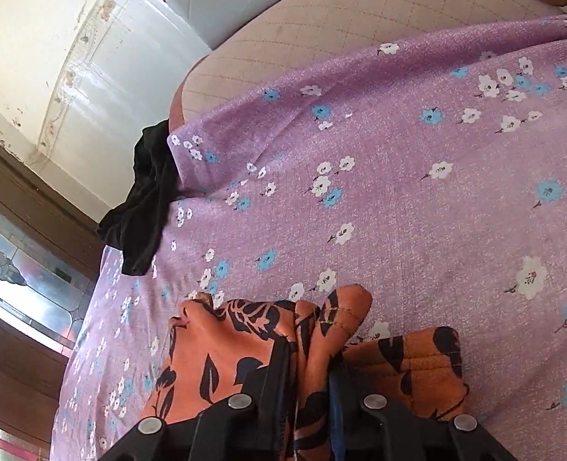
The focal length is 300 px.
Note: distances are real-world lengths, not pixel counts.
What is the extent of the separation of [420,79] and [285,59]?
17.9 cm

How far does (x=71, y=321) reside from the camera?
3.113 feet

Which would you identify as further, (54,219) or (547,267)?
(54,219)

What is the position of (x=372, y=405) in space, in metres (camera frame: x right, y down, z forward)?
(0.025, 0.048, 0.069)

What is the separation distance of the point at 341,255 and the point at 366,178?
0.088 m

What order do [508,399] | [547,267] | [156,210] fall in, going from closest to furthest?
[508,399] → [547,267] → [156,210]

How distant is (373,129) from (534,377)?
27.9cm

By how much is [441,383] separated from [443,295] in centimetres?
7.2

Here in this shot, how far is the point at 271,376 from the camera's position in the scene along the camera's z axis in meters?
0.088

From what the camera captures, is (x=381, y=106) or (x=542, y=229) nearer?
(x=542, y=229)

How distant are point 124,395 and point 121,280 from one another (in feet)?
1.074

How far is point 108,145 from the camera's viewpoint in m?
0.932

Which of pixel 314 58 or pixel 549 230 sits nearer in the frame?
pixel 549 230

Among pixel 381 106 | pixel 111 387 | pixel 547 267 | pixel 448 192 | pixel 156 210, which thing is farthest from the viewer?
pixel 156 210

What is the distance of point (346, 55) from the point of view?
30.5cm

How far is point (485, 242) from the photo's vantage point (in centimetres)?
16.2

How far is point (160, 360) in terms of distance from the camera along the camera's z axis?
32.1 cm

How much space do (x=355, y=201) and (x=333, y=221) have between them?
2.8 cm

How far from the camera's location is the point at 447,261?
174mm

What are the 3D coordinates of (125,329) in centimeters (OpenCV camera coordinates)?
(-28.5, 16.5, 44.9)

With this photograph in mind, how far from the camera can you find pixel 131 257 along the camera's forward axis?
0.561 meters

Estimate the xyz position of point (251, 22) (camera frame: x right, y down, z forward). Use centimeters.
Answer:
(-6.0, -35.9, 41.4)

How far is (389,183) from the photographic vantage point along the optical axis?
25.2cm
